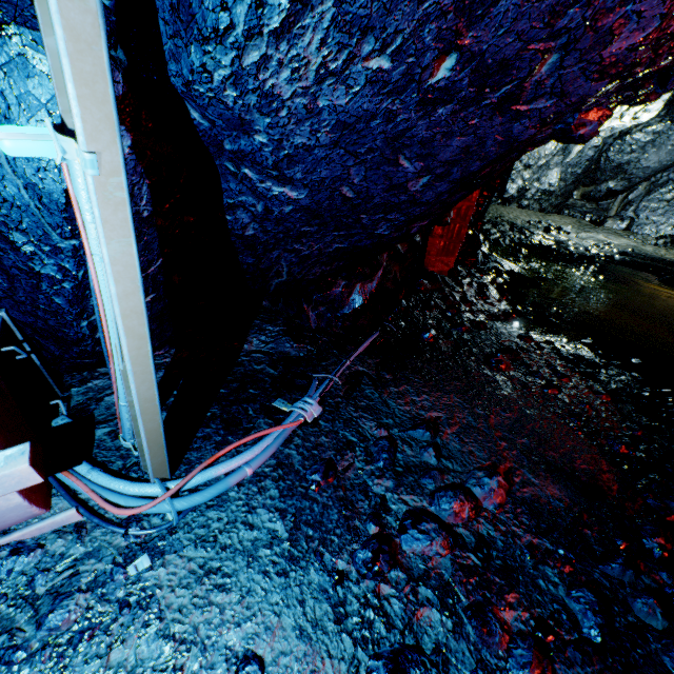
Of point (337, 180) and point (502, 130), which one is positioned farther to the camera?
point (337, 180)

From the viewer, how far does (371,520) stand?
2.16 m

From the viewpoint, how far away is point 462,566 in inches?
80.7

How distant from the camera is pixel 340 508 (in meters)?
2.24

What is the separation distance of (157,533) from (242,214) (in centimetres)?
199

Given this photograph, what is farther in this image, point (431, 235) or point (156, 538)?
point (431, 235)

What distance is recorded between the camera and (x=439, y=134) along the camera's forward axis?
1.53 m

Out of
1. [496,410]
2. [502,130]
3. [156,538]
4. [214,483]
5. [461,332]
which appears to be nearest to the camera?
[502,130]

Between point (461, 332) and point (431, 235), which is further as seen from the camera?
point (431, 235)

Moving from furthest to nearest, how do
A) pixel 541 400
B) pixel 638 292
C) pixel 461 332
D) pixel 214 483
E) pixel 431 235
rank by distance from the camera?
1. pixel 638 292
2. pixel 431 235
3. pixel 461 332
4. pixel 541 400
5. pixel 214 483

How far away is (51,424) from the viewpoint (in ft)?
7.69

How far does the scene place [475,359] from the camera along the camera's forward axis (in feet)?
13.2

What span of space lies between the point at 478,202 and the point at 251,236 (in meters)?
4.84

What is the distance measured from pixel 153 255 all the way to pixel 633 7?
2.48 meters

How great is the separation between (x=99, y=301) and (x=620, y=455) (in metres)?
4.10

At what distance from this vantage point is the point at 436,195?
78.7 inches

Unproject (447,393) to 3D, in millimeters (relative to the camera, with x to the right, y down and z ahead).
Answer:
(1117, 572, 3420)

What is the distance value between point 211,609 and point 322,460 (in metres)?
1.04

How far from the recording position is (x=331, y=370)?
11.3ft

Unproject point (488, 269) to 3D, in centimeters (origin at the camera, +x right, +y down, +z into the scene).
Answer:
(296, -133, 660)

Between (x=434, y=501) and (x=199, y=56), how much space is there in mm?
2641

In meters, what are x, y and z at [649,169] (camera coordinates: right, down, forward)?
(10.99, -5.91, 11.86)

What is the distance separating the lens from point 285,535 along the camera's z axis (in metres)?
2.04
